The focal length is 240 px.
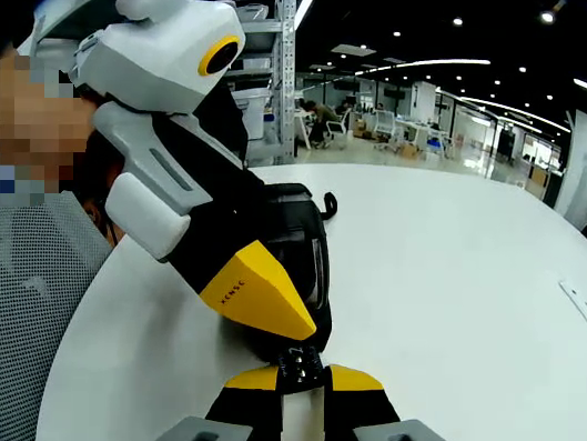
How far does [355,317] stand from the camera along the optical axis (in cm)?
15.0

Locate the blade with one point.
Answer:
(297, 360)

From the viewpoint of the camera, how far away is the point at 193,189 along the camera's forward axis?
0.090 meters

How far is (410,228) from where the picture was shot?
262 mm

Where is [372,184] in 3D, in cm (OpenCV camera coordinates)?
(13.7, -6.5, 39.3)

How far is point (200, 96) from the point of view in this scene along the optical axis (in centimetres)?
11.5

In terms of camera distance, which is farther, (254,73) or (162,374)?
(254,73)

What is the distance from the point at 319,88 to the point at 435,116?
2.779 meters

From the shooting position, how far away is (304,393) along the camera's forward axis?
9.9 centimetres

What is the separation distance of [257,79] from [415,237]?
205.7 centimetres

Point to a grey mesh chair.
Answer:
(2,311)

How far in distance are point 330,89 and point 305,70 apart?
77.2 cm

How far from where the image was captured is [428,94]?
13.457 feet

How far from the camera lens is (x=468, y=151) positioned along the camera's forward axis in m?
3.877

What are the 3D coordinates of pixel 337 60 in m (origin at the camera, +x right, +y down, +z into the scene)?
(0.949, -3.750, 4.468)

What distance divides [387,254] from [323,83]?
579.7 cm

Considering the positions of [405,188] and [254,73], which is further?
[254,73]

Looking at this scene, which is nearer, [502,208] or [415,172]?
[502,208]

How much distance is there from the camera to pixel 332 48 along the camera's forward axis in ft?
12.166
